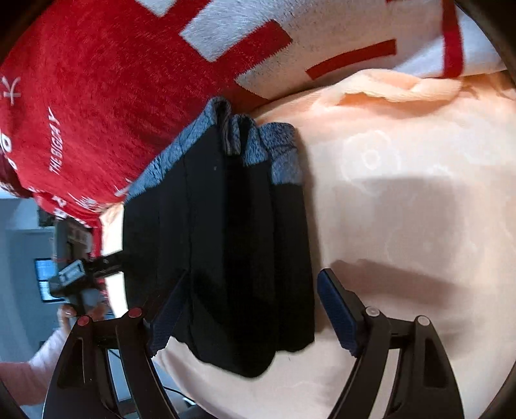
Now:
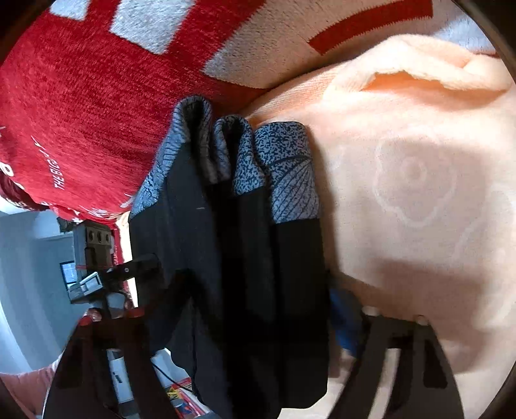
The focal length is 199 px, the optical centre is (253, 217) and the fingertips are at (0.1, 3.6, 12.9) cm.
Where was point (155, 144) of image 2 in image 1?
[174, 131]
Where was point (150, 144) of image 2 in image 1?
[170, 130]
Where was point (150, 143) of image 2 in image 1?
[170, 130]
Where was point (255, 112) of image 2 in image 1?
[259, 116]
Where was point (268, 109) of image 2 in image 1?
[269, 114]
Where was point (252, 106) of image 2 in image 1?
[257, 111]
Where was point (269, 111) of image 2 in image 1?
[270, 115]
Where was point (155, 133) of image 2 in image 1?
[180, 121]
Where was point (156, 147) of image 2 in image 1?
[174, 133]
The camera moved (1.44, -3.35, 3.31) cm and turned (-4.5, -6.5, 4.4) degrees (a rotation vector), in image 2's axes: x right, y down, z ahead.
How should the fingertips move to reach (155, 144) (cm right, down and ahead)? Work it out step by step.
Match in image 1: (174, 131)
Lens distortion: significant, but it mostly cancels in the depth
Corrected for the turn = (174, 131) rotated by (4.5, 6.5, -4.4) degrees = (190, 121)
Shift in x = 190 - 155 = 35 px
Pixels from centre = 190 - 253 = -63 px
Depth = (focal length * move right - pixels from centre * move ahead) / shift = (199 * 1.44 - (-63) * 3.31) / 35 = (286.56 - (-208.53)) / 35 = 495.09 / 35 = 14.1 cm
Right of the camera ≈ -8.0 cm
Down from the camera ≈ -6.0 cm
From the fingertips = (right, down, depth) - fingertips = (-8.0, -6.0, 14.1) - (0.1, 3.6, 12.9) = (-8.1, -9.6, 1.2) cm
Between the fingers? no
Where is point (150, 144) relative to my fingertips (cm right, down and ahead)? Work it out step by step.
Match in image 1: (170, 130)
Lens distortion: significant, but it mostly cancels in the depth
Corrected for the turn = (170, 130) rotated by (4.5, 6.5, -4.4) degrees = (186, 121)
Shift in x = 186 - 150 = 36 px
Pixels from centre = 186 - 253 = -67 px
Depth = (focal length * move right - pixels from centre * move ahead) / shift = (199 * 1.44 - (-67) * 3.31) / 36 = (286.56 - (-221.77)) / 36 = 508.33 / 36 = 14.1 cm
Right of the camera ≈ -8.5 cm
Down from the camera ≈ -6.0 cm
From the fingertips = (right, down, depth) - fingertips = (-8.5, -6.0, 14.1) - (0.1, 3.6, 12.9) = (-8.6, -9.6, 1.2) cm
Between the fingers? no
